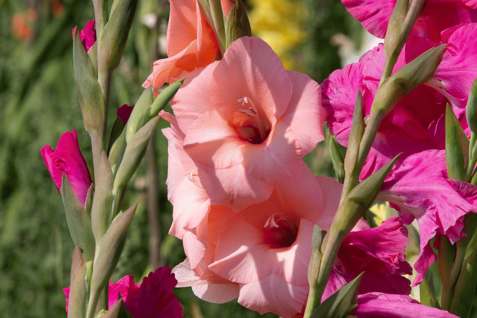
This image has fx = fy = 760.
Q: In terms of depth, which comes first from the camera: the pink flower bud @ <68, 164> or the dark pink flower @ <432, 200>?
1: the dark pink flower 2: the pink flower bud
A: 1
Q: The pink flower bud @ <68, 164> — how wide is it in reality?
1: 2 centimeters 2: 4 centimeters
A: 1
Q: need distance the pink flower bud @ <68, 164> to the dark pink flower @ <432, 200>
1: 16 centimeters 2: 23 centimeters
A: 2
